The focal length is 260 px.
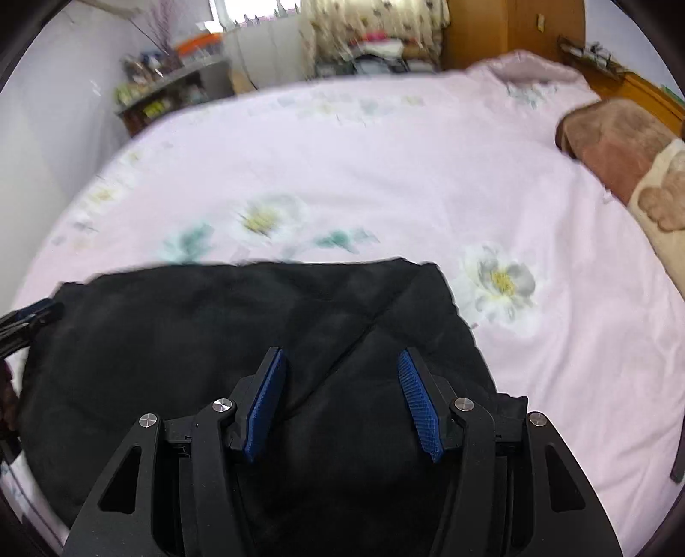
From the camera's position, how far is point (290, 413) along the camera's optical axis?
10.4 cm

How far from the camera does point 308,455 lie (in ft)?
0.304

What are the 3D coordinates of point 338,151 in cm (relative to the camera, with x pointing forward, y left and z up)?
(38.4, 0.3, 21.5)

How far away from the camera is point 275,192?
13.25 inches

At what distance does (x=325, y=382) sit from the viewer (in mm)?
114

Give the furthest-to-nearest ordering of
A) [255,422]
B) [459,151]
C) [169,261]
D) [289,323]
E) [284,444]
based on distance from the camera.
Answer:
[459,151] → [169,261] → [289,323] → [284,444] → [255,422]

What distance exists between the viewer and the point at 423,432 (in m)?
0.075

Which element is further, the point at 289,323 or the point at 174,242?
the point at 174,242

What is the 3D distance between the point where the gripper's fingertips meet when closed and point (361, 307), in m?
0.029

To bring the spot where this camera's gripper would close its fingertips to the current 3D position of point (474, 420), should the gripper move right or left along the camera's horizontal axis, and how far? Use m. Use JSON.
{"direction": "right", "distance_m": 0.039}

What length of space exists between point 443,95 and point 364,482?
844 mm

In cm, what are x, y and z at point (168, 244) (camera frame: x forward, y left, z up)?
(30.9, 23.9, 5.9)

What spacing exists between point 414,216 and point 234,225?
0.218 metres

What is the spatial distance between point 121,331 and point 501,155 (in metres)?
0.541

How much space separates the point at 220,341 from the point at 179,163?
0.532 metres

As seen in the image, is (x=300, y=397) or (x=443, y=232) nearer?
(x=300, y=397)

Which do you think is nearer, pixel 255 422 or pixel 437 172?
pixel 255 422

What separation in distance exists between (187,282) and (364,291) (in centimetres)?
10.8

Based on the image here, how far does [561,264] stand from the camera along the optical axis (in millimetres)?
211

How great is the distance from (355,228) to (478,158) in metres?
0.260

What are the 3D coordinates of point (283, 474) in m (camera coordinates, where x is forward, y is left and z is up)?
(0.087, 0.023, -0.077)

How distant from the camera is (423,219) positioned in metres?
0.272

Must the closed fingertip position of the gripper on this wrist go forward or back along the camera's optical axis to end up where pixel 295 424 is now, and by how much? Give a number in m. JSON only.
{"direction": "back", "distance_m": 0.029}

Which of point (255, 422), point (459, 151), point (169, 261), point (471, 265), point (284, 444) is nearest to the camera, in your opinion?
point (255, 422)

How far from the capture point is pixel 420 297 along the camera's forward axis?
143mm

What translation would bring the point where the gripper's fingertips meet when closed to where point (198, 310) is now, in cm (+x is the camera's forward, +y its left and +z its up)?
(0.5, 8.1, 2.3)

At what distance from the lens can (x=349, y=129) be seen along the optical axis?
43.7 centimetres
